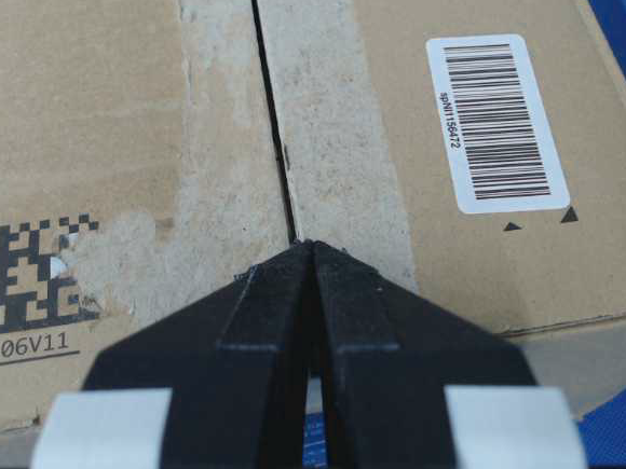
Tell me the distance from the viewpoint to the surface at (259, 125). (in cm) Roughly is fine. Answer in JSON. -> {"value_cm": 19}
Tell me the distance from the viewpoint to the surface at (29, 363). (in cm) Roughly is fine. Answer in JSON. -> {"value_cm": 16}
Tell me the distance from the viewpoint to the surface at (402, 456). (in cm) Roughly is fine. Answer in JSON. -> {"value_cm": 8}
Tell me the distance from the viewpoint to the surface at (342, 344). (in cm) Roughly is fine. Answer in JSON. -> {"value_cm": 10}
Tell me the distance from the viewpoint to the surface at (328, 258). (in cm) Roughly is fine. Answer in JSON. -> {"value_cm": 15}
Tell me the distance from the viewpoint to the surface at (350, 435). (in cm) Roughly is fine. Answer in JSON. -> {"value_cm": 8}
